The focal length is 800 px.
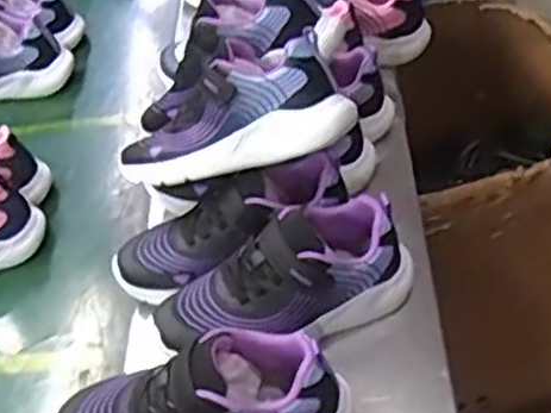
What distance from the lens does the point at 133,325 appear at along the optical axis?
73.6 centimetres

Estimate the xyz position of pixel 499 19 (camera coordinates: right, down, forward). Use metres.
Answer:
(0.369, -0.308, 1.334)

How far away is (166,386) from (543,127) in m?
1.06

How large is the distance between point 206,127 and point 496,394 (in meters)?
0.84

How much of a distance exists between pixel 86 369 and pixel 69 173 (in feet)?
0.95

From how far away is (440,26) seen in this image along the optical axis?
4.609 feet

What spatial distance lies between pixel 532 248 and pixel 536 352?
0.23 metres

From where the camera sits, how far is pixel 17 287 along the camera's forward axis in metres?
0.80

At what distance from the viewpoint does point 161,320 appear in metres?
0.66

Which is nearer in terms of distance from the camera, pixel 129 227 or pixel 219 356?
pixel 219 356

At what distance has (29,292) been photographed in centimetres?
79.4

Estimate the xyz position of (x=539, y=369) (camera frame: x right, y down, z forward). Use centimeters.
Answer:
(42.8, 26.4, 130.7)

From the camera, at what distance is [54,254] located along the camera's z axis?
0.84 m

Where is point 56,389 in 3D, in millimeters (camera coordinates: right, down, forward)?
(-193, 162, 706)

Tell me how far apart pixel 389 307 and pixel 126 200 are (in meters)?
0.35

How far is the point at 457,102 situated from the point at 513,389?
0.52m

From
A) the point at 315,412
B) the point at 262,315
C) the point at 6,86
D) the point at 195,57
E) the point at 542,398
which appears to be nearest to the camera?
the point at 315,412

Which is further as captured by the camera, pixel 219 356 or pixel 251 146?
pixel 251 146

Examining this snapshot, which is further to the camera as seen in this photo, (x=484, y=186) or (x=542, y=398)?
(x=542, y=398)

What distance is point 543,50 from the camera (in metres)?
1.32

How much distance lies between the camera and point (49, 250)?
84.6cm

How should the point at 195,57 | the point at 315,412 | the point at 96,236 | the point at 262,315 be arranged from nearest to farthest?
1. the point at 315,412
2. the point at 262,315
3. the point at 195,57
4. the point at 96,236

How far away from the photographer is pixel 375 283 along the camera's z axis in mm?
659
